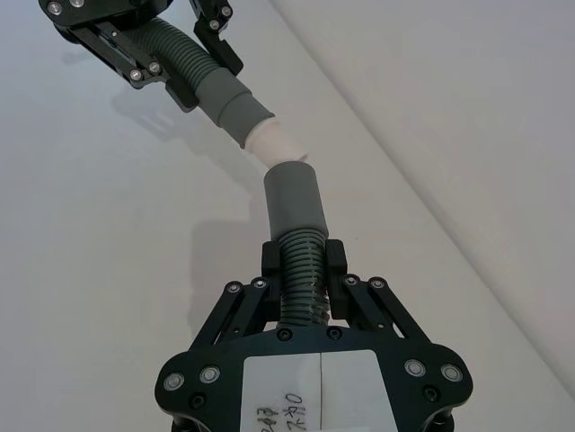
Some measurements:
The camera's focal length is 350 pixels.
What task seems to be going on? Joining or separating two hose ends
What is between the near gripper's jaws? A ribbed grey-green hose
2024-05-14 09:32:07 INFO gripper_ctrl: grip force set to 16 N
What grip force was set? 16 N
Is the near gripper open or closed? It is closed around what it is holding.
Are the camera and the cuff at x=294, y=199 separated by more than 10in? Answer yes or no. No
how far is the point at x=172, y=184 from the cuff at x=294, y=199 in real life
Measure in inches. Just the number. 4.8
